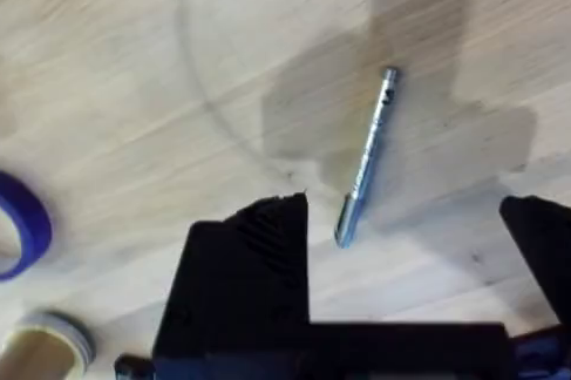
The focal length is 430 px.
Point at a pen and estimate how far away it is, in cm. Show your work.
Location: (366, 155)
Opposite edges: (340, 247), (396, 66)
Size in the image = √((396 − 340)² + (247 − 66)²) = 189 px
Physical size ≈ 14.1 cm
Distance = focal length × physical size ÷ size in the image = 430 × 14.1 ÷ 189 = 32.1 cm
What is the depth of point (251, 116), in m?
0.312
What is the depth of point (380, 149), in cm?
31.0
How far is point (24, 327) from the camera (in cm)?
39.6
